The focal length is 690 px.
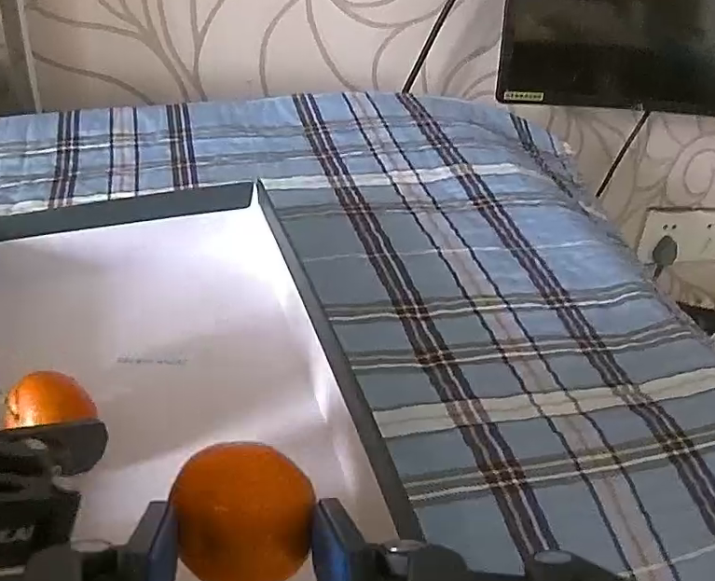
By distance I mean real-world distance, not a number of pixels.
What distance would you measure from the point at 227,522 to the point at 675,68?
73.6 centimetres

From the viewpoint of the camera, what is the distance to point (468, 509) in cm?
25.6

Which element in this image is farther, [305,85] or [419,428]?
[305,85]

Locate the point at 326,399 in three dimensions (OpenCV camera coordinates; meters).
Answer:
(-0.012, 0.045, 0.285)

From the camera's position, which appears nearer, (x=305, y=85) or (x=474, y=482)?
(x=474, y=482)

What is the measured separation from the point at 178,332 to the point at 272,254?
0.063m

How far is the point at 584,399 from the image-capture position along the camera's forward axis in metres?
0.317

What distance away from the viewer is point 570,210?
46.9 centimetres

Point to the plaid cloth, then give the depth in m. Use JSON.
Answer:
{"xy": [509, 353], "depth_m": 0.342}

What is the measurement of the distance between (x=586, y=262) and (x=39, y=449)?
1.122ft

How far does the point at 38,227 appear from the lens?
35.5 centimetres

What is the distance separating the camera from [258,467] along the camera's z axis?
5.47 inches

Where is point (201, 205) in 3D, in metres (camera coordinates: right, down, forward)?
(-0.086, -0.048, 0.380)

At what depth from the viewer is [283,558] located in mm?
133

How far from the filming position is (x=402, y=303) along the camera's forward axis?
0.371 metres

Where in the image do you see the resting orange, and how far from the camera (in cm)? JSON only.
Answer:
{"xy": [46, 397], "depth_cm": 24.1}

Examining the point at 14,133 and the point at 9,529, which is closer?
the point at 9,529

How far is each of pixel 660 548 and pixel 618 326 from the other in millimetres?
149

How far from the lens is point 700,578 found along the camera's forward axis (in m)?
0.234

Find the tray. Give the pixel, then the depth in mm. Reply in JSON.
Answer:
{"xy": [153, 279], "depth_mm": 364}
